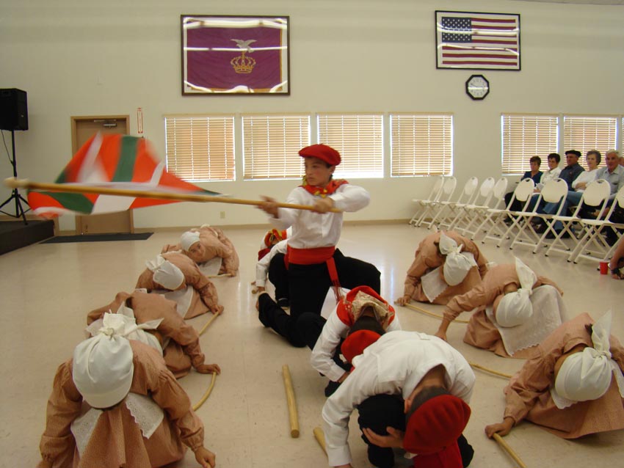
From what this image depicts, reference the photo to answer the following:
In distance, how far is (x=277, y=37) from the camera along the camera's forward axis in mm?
9203

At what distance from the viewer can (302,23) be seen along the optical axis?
9273 mm

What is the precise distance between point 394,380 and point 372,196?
834 centimetres

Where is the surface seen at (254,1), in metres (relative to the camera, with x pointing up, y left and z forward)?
(4.29, 1.06, 9.15)

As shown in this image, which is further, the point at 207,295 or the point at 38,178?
the point at 38,178

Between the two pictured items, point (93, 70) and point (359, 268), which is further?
point (93, 70)

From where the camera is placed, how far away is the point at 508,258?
20.2 feet

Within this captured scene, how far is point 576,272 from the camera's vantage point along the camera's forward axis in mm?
5328

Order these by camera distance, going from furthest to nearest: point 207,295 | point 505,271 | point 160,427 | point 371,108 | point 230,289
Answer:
point 371,108 > point 230,289 > point 207,295 > point 505,271 > point 160,427

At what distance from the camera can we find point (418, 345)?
161 cm

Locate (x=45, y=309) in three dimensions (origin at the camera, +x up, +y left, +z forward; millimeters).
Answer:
(-612, 2172, 4035)

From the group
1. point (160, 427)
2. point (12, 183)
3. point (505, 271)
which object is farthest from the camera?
point (505, 271)

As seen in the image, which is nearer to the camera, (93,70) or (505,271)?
(505,271)

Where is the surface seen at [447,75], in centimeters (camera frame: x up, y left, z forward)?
(312, -265, 972)

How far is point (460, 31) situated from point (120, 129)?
6.74 metres

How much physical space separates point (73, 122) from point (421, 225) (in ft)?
21.9

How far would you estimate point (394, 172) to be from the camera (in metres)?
9.90

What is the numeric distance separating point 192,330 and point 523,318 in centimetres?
184

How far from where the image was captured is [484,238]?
7461 mm

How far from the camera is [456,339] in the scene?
321 centimetres

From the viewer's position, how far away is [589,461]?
1.91m

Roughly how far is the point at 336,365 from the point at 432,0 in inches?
364

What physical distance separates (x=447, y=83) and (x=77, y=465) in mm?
9529
